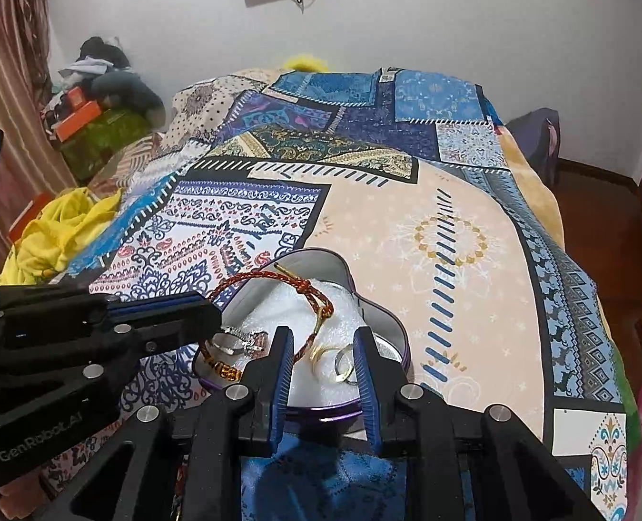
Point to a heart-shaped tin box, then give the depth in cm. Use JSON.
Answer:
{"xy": [376, 316], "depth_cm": 13.9}

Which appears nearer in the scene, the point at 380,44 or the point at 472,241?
the point at 472,241

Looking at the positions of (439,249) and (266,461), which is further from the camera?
(439,249)

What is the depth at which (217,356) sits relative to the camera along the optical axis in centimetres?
13.5

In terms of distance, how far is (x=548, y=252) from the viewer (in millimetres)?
184

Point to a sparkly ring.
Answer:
[239, 342]

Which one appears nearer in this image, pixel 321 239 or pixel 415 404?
pixel 415 404

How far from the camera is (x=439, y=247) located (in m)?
0.19

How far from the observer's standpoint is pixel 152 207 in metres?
0.27

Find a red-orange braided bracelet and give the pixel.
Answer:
(303, 287)

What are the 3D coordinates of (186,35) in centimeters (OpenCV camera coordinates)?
(-69.1, -117.1, 107.2)

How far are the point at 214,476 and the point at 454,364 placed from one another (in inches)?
4.98

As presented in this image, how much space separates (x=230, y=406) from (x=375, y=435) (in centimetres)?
3.9

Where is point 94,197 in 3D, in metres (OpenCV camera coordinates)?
(-0.800, -0.227, 0.799)

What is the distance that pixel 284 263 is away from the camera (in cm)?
17.6

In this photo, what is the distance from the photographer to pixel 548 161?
36.40 inches

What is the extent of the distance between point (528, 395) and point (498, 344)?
35 millimetres

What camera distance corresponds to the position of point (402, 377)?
3.45 inches

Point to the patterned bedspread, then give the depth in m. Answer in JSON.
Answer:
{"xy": [424, 235], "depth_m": 0.202}

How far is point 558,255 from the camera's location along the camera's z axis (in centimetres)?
18.5

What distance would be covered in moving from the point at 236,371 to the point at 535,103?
5.333 feet
